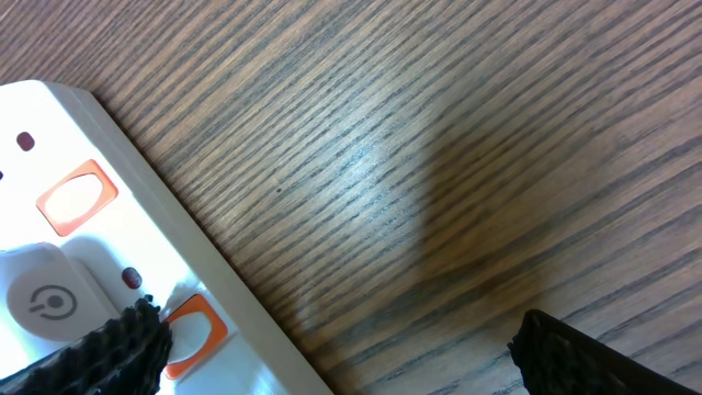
Locate any orange switch with one point. (Use "N/A" if it's out of view.)
(x=188, y=328)
Give me the depth of the point at (x=135, y=240). Measure in inches.
Around 4.3 in.
